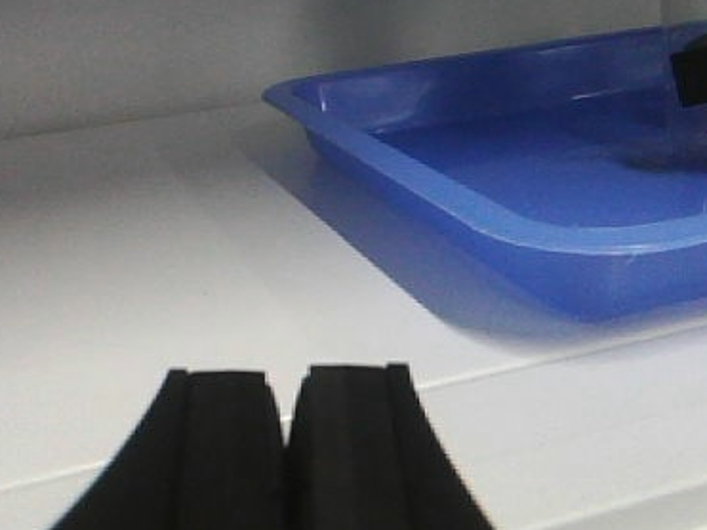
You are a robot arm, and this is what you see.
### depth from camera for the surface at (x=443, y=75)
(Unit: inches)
Roughly 19 inches from the viewpoint.

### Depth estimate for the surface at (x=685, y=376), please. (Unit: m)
0.24 metres or so.

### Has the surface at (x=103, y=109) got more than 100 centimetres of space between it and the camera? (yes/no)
no

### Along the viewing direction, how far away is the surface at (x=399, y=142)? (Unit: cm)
About 45 centimetres.

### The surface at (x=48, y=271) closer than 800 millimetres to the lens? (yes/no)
yes

